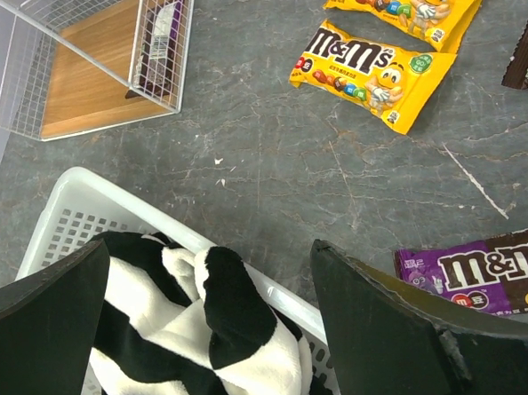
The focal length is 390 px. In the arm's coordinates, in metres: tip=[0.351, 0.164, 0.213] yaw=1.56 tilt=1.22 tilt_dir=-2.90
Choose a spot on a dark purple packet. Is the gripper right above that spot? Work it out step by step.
Dark purple packet: at (516, 272)
Where the gripper would land: (354, 277)
Error right in the picture ≈ 0.104 m
Error up in the picture ≈ -0.004 m
Picture right, in the arm's axes = (cos(yaw), sin(yaw)) = (cos(1.56), sin(1.56)) = (0.011, 1.000)
Picture up, in the arm's axes = (-sin(yaw), cos(yaw)) = (-1.000, 0.011)
Move = error right × picture right + error up × picture up = 0.104 × (0.011, 1.000) + (-0.004) × (-1.000, 0.011) = (0.005, 0.104) m
Goal = tip + move = (0.351, 0.164) + (0.005, 0.104) = (0.356, 0.268) m
Length of the move = √(0.005² + 0.104²) = 0.104 m
Lined up (within 0.02 m)? 0.104 ≥ 0.02, so no
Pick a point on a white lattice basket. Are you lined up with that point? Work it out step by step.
White lattice basket: at (92, 208)
Where the gripper would land: (354, 277)
Error right in the picture ≈ -0.253 m
Error up in the picture ≈ 0.080 m
Picture right, in the arm's axes = (cos(yaw), sin(yaw)) = (cos(1.56), sin(1.56)) = (0.011, 1.000)
Picture up, in the arm's axes = (-sin(yaw), cos(yaw)) = (-1.000, 0.011)
Move = error right × picture right + error up × picture up = -0.253 × (0.011, 1.000) + 0.080 × (-1.000, 0.011) = (-0.083, -0.252) m
Goal = tip + move = (0.351, 0.164) + (-0.083, -0.252) = (0.268, -0.088) m
Length of the move = √((-0.083)² + (-0.252)²) = 0.265 m
Lined up (within 0.02 m)? 0.265 ≥ 0.02, so no
